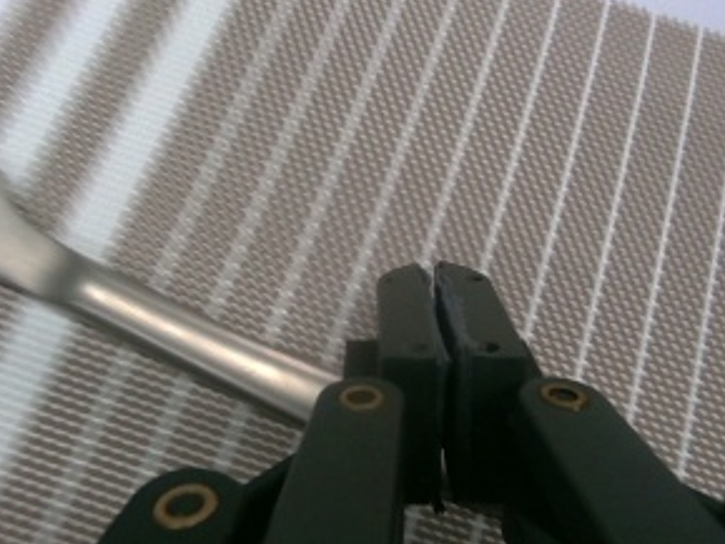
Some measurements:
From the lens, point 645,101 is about 0.13 m away.
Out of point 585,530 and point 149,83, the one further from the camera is point 149,83.
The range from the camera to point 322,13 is 0.13 m.
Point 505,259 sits 0.12 m from the camera.
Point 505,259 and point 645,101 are 0.06 m apart.
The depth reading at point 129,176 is 0.12 m.
